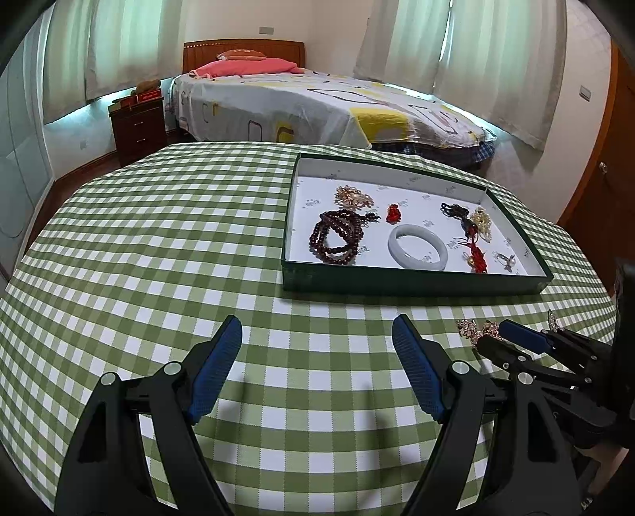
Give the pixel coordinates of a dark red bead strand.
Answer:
(337, 238)

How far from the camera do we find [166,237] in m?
0.22

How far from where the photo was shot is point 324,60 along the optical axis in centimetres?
199.3

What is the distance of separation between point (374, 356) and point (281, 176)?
0.27m

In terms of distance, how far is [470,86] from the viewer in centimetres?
110.4

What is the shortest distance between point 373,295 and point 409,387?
84 mm

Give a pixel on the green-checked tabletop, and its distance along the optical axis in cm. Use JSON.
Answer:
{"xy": [159, 246], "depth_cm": 21.5}

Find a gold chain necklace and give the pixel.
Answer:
(472, 328)

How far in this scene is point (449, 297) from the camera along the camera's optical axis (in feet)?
0.69

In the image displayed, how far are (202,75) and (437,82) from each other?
1794mm

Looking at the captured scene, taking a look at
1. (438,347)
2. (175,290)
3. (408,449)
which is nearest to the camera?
(438,347)

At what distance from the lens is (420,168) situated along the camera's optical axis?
48.9 cm

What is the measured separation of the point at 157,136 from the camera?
148.8 cm

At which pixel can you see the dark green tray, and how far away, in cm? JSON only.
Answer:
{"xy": [412, 282], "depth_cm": 18.9}

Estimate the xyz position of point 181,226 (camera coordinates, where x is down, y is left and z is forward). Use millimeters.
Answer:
(-33, 150, 240)

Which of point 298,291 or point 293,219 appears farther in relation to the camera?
point 293,219

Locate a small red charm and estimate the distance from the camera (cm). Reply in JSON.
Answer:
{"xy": [393, 213], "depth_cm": 28.0}

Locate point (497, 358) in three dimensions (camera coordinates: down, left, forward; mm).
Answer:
(78, -137, 137)

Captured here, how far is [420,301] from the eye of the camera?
0.671 ft

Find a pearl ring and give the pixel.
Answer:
(505, 260)

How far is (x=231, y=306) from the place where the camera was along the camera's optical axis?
7.13 inches

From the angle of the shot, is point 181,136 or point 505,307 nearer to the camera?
point 505,307

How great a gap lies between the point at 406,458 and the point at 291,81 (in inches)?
53.36
